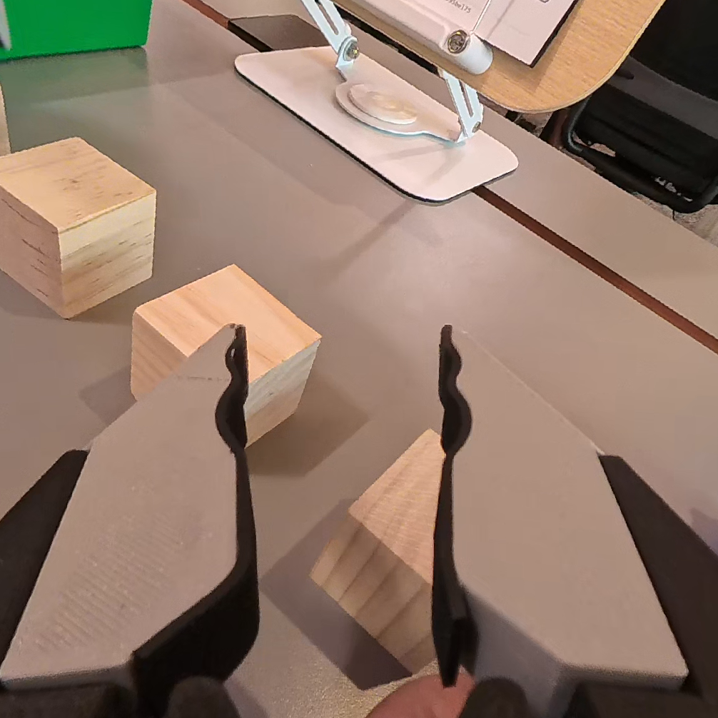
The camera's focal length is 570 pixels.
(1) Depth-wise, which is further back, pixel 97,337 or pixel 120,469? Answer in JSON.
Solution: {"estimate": "pixel 97,337"}
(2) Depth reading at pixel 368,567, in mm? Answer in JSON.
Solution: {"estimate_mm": 183}
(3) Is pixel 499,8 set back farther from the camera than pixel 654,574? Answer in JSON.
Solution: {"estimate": true}
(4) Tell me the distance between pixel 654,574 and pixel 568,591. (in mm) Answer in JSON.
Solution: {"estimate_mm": 12}
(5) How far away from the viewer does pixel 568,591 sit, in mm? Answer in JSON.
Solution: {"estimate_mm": 70}
